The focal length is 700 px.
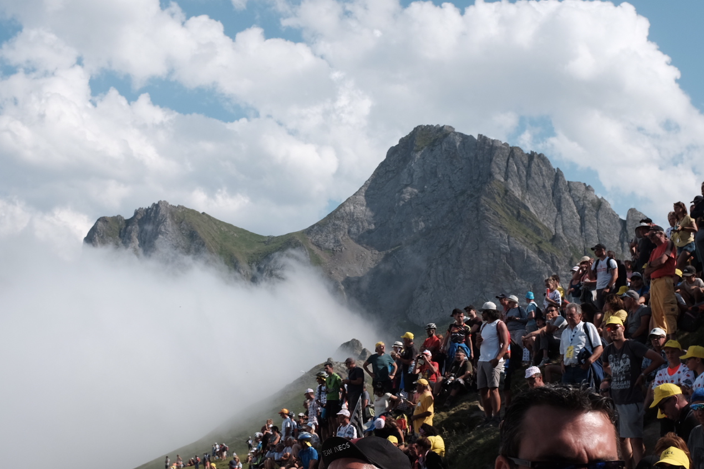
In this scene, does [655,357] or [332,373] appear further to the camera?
[332,373]

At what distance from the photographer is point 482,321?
18.6 metres

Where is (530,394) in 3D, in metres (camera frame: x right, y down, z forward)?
(0.53, 0.48, 2.08)

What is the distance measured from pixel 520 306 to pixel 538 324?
1641 millimetres

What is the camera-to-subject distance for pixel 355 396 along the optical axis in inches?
747

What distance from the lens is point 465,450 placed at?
13.6m

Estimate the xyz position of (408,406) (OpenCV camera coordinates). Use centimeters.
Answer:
(137, 423, 1713)

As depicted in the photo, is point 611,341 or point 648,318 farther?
point 648,318

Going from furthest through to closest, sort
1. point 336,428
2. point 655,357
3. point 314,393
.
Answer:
1. point 314,393
2. point 336,428
3. point 655,357

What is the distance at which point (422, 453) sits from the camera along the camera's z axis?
42.2 feet

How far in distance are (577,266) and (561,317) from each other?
5337 mm

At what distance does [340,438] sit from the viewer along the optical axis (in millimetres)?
3632

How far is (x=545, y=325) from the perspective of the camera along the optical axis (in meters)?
15.9

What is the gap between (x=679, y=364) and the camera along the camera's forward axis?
9789 mm

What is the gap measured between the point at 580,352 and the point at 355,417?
27.3 feet

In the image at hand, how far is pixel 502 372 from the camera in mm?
15836

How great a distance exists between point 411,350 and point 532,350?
4111mm

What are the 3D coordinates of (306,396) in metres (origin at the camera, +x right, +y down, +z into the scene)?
(-1.68, 5.97, 25.49)

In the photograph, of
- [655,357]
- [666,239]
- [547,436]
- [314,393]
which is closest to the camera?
[547,436]

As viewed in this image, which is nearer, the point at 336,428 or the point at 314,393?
the point at 336,428

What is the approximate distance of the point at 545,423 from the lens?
2.03 m

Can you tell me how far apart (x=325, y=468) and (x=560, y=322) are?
1211cm

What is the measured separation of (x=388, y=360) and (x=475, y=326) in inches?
99.3
